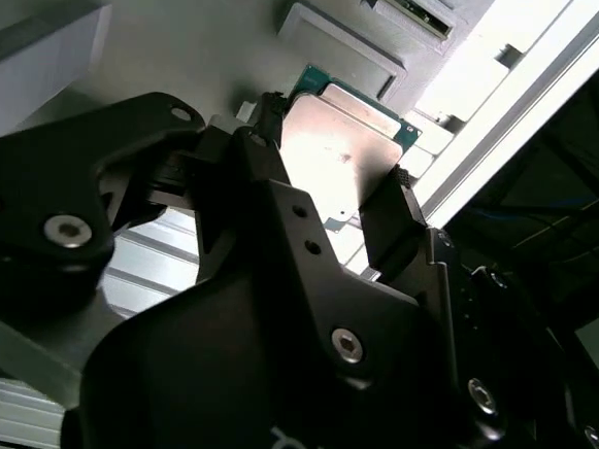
Query: I want to know how far the cpu at x=348, y=159 is from the camera. A rough figure will do.
Result: Somewhere near 148 mm.
Query: I want to know how far point x=97, y=57 is from the camera. A rough figure will do.
Result: Somewhere near 185 mm.
Query: I want to know how far point x=145, y=324 is from the camera. A rough figure will do.
Result: Somewhere near 63 mm.
